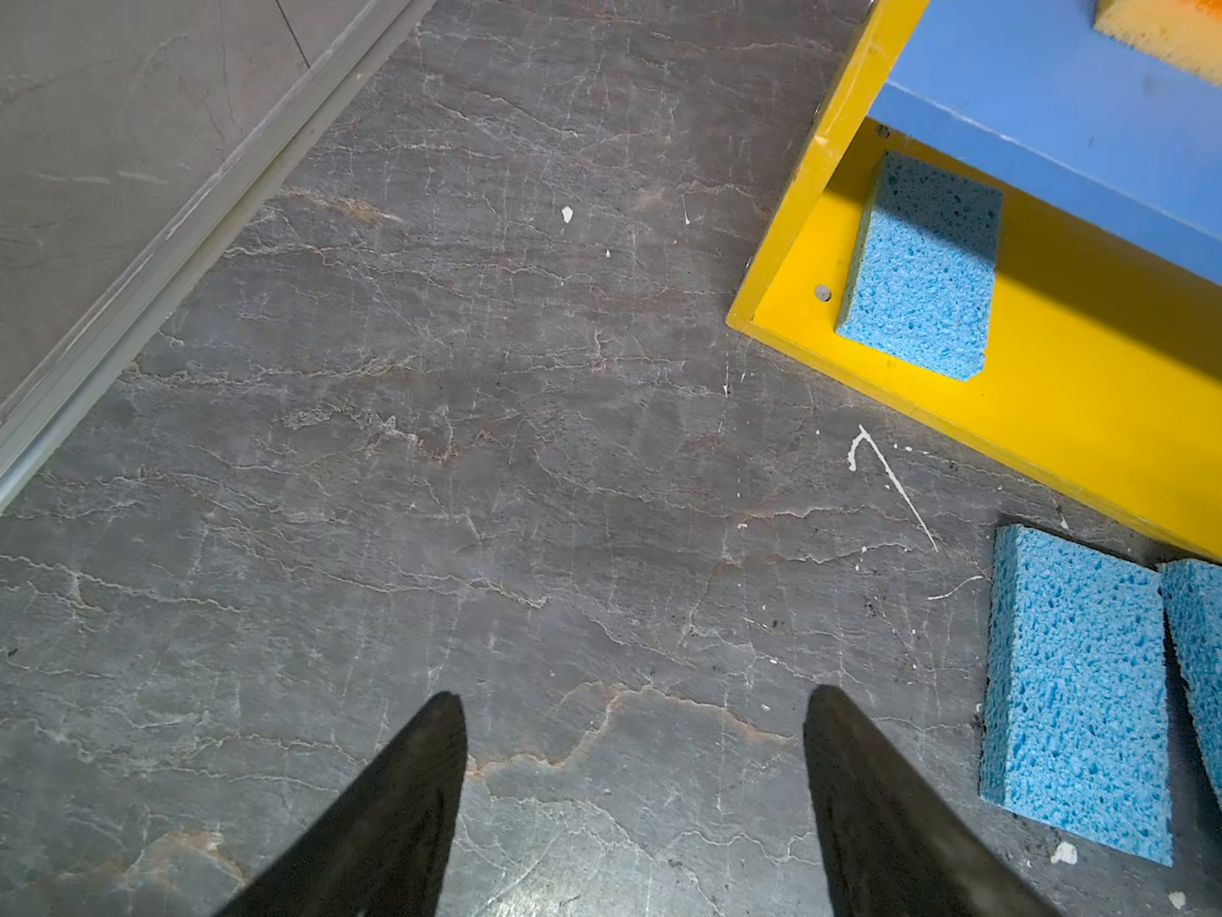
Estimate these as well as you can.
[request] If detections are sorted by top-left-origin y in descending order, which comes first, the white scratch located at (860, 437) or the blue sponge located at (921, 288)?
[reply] the white scratch
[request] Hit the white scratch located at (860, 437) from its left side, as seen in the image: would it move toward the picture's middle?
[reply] no
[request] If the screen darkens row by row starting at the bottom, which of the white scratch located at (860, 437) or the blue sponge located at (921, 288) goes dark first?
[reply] the white scratch
